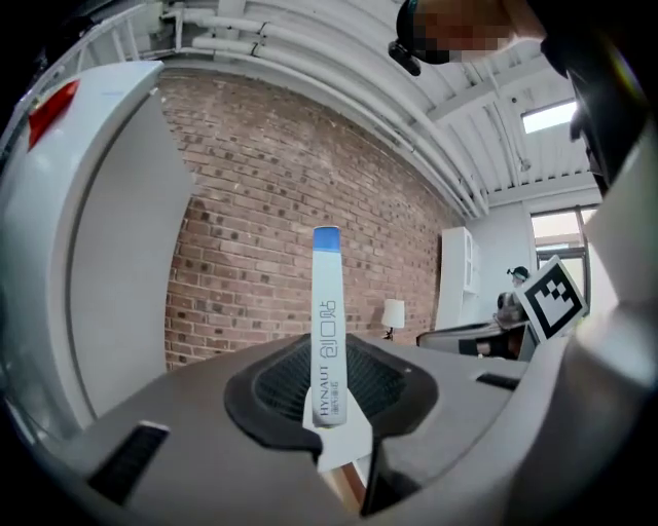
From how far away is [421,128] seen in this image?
1.017 metres

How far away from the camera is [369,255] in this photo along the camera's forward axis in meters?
1.059

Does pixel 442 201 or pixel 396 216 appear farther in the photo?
pixel 442 201

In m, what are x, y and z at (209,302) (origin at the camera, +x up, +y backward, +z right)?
(-0.194, -0.605, -0.551)

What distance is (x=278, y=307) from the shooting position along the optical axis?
758 mm

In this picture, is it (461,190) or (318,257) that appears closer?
(318,257)

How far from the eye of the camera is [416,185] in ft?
4.744

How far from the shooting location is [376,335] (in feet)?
3.504

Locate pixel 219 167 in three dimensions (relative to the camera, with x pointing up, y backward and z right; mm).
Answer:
(477, -627, -554)

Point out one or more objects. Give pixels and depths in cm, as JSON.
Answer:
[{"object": "small box", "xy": [325, 318], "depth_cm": 9.8}]

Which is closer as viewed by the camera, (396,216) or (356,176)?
(356,176)

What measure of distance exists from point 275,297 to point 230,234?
1.238 ft

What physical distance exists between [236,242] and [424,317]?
1732 millimetres

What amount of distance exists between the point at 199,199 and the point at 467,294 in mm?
2787

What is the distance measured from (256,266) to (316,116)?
114.7cm

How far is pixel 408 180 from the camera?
1.371 m

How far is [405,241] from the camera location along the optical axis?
4.157 ft

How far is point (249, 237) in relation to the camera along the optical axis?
2.313ft
